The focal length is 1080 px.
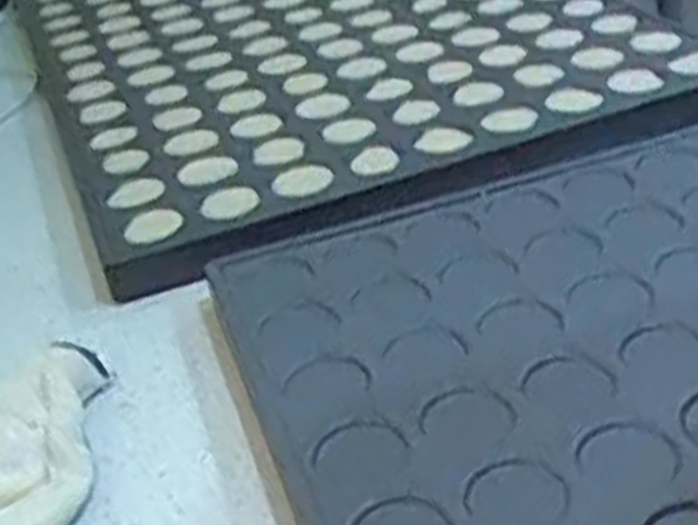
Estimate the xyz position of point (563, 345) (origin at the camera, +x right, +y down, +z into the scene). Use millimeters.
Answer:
(86, 33, 429)

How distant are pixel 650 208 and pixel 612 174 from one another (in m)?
0.038

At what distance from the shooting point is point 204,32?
0.773 meters

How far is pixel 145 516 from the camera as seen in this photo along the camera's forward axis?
16.53 inches

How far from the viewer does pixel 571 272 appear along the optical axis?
46.9 centimetres

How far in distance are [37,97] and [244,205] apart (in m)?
0.257

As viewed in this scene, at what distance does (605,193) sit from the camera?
52.1 centimetres

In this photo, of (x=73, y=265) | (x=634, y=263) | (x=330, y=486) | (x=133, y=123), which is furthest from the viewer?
(x=133, y=123)

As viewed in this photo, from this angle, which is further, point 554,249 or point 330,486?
point 554,249

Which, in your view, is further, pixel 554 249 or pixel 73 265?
pixel 73 265

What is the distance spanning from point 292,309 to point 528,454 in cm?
14.2

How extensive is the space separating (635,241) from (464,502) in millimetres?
173

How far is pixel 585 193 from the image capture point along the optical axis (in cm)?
52.7

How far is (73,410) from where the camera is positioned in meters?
0.454

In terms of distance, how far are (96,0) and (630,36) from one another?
0.436 m

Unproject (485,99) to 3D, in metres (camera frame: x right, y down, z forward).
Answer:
(0.080, -0.096, 0.630)

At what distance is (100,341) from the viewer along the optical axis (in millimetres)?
520

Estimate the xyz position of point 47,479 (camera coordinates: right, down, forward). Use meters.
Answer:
(-0.116, 0.083, 0.423)

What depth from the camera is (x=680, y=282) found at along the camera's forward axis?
1.484ft

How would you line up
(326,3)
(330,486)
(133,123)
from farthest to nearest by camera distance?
(326,3), (133,123), (330,486)

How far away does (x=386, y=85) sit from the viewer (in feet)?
2.164

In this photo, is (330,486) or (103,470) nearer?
(330,486)

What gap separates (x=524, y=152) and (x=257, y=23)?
11.10 inches
